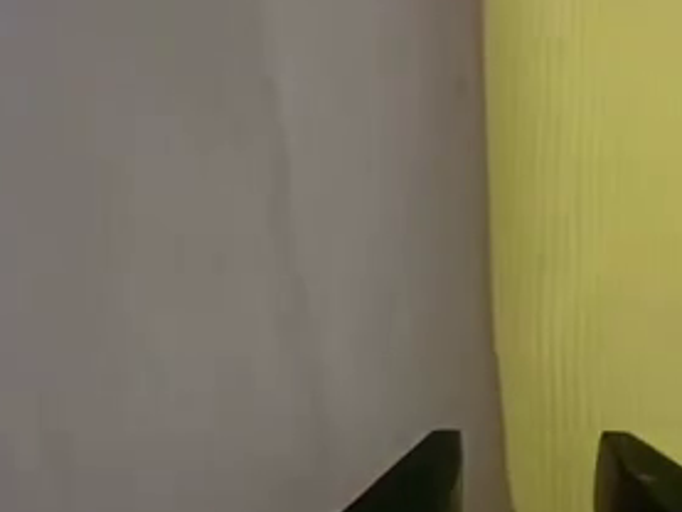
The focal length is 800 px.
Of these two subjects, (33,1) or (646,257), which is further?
(33,1)

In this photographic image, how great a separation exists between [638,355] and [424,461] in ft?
0.25

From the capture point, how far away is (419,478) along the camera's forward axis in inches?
3.31

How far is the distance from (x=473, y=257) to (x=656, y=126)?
47 mm

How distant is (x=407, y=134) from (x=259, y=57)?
3.5cm

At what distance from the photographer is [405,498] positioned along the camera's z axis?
79 mm

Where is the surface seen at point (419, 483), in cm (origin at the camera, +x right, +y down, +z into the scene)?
(0.8, 2.4, 8.3)

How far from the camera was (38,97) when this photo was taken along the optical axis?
0.564 ft

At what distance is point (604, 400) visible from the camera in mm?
146

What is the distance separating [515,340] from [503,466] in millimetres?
24

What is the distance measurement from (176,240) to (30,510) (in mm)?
56

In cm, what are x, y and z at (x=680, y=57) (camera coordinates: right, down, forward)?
(7.3, -4.3, 16.6)

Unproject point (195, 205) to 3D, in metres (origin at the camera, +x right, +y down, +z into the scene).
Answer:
(-0.028, -0.010, 0.165)

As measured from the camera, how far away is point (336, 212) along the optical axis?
164 millimetres

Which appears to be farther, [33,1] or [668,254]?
[33,1]

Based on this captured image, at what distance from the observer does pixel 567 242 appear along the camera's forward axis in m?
0.15

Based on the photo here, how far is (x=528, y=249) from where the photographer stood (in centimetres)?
15.5

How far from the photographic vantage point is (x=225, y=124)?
0.558 ft

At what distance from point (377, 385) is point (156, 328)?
0.04 meters

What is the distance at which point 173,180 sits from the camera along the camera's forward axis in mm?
167
